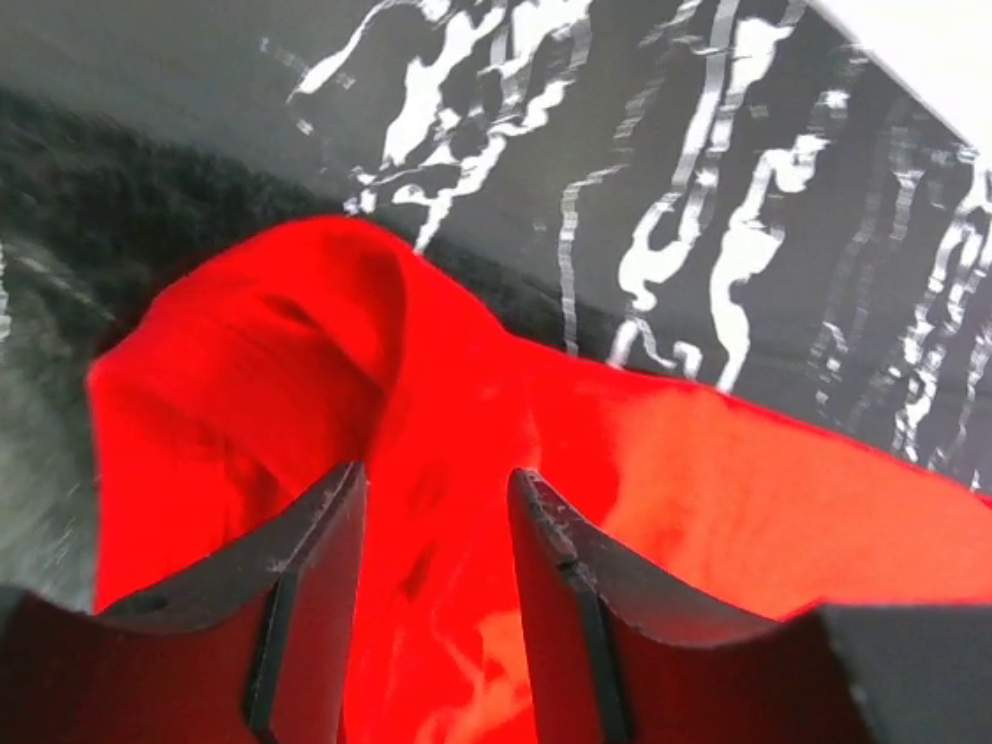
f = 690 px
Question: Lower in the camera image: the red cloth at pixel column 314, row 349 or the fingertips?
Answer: In the camera image, the fingertips appear lower than the red cloth at pixel column 314, row 349.

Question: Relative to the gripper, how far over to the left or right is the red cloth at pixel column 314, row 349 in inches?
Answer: That's 1.1 inches to the left.

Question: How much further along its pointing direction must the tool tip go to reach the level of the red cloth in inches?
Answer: I'd say 1.1 inches.

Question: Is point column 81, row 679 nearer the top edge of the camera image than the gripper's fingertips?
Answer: No.

